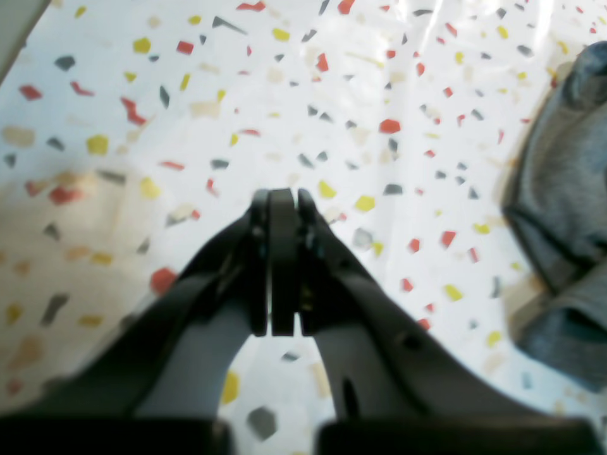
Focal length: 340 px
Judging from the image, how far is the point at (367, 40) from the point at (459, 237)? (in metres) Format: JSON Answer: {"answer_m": 0.154}
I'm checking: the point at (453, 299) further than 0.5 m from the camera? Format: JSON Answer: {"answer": false}
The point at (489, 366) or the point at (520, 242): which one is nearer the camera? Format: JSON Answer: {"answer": "point at (489, 366)"}
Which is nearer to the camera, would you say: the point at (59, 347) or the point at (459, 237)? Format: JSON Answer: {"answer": "point at (59, 347)"}
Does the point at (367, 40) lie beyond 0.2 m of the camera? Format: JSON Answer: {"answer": true}
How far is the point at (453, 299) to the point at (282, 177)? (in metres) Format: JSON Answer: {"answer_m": 0.125}
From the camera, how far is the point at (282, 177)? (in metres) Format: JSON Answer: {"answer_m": 0.205}
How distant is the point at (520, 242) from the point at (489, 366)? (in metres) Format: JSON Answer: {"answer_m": 0.084}
